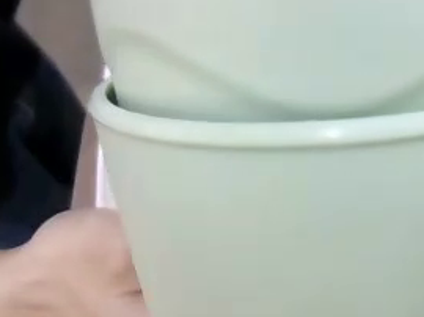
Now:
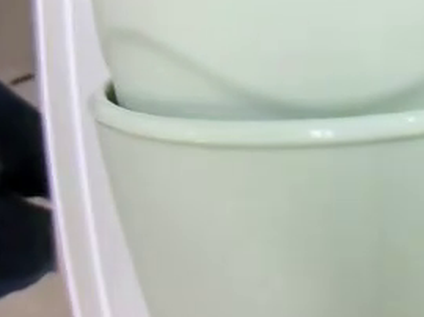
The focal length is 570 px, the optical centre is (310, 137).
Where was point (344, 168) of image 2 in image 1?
moved
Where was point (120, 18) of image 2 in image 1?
on the gripper
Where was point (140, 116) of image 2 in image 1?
on the gripper
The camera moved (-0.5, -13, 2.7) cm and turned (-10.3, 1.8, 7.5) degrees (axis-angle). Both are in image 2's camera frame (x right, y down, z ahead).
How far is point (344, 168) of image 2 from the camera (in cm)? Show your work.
Match in image 1: it moved, so can't triangulate
Depth ≈ 6.2 cm
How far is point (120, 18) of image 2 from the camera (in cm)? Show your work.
Match in image 1: it moves with the camera, so can't triangulate
Depth ≈ 6.8 cm
